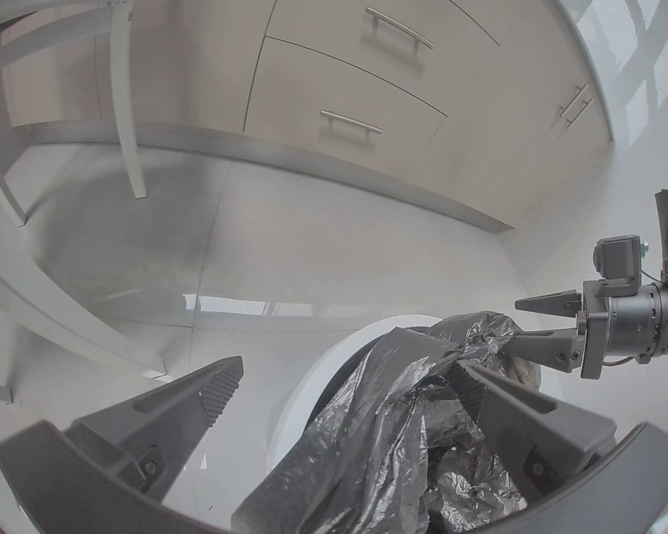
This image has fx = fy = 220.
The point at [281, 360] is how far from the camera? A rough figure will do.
14 in

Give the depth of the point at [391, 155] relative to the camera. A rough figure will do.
21 in

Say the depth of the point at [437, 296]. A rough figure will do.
23 in

